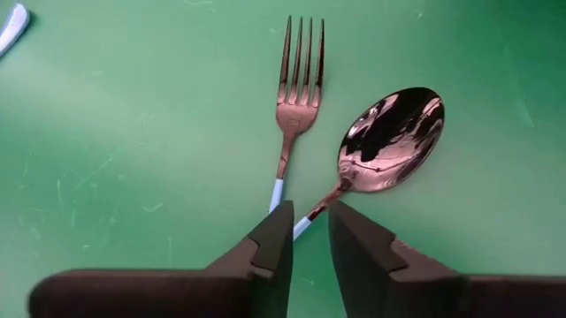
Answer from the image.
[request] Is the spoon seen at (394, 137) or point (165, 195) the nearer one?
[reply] the spoon seen at (394, 137)
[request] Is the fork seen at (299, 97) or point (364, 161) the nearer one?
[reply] point (364, 161)
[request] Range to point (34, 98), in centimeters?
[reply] ~19.3 centimeters
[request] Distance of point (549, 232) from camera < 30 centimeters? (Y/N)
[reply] Y
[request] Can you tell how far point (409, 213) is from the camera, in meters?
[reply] ~0.132 meters
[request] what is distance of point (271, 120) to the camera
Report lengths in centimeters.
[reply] ~15.4 centimeters
